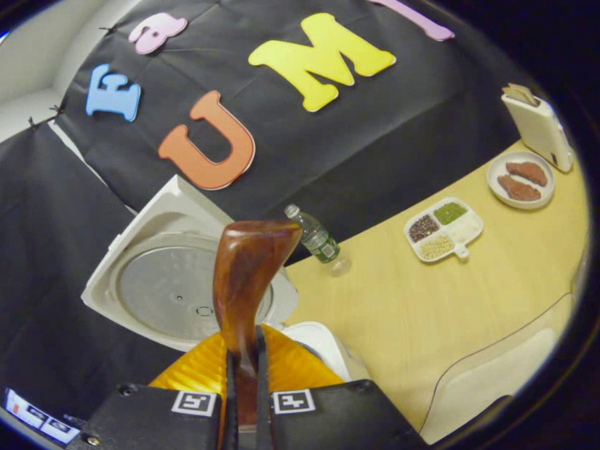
[request] In the actual world, pixel x=369, y=155 is how far from pixel x=144, y=227? Answer in a sentence.
[reply] In the real scene, pixel x=369, y=155 and pixel x=144, y=227 are separated by 0.607m, point to point.
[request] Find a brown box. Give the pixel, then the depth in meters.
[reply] I'd need a view that shows the brown box, and this one doesn't.
[request] At which pixel can you see any lid, and how far away, in meters?
[reply] x=168, y=290, 0.174m
[request] I want to know how far the bottle is from the camera. Answer in a sentence.
[reply] From where the picture was taken, the bottle is about 0.481m away.
[request] Tell me: pixel x=90, y=378 or pixel x=281, y=297, which is nearer the camera? Answer in a sentence.
[reply] Between pixel x=90, y=378 and pixel x=281, y=297, the one that comes first in depth is pixel x=281, y=297.
